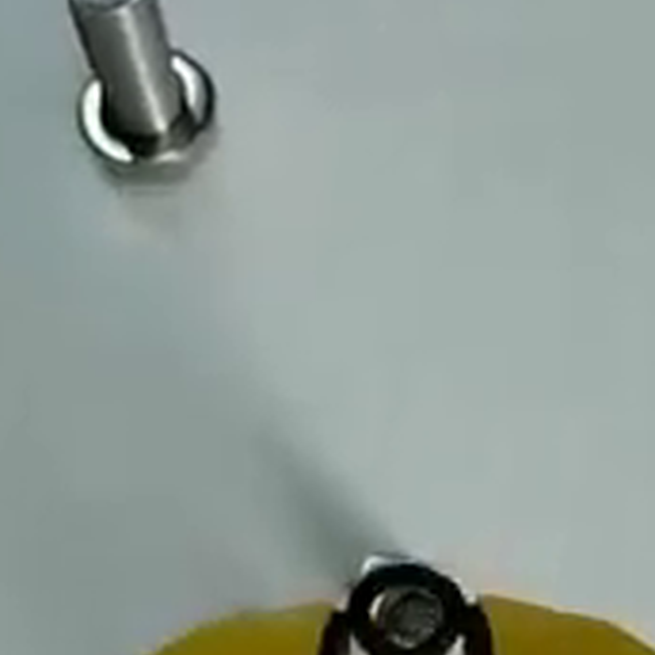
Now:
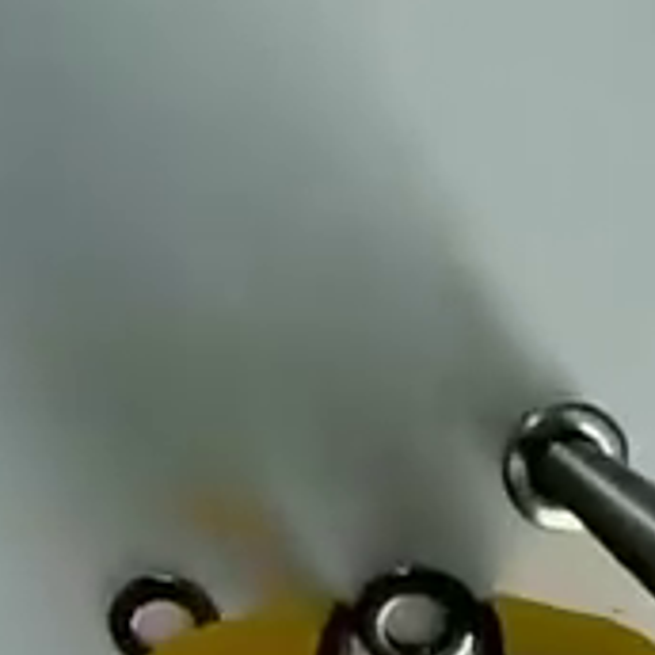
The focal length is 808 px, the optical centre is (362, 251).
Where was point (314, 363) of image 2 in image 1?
[218, 551]
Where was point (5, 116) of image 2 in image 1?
[11, 401]
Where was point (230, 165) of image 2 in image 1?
[156, 429]
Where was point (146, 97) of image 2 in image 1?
[100, 388]
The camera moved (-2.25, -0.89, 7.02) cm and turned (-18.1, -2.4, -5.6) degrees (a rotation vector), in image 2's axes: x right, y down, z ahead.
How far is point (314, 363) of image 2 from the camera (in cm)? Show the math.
Same point in image 1: (218, 551)
Lens distortion: too large to triangulate
Depth ≈ 12.2 cm
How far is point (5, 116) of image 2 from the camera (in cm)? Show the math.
Same point in image 1: (11, 401)
Lens distortion: too large to triangulate
Depth ≈ 12.1 cm
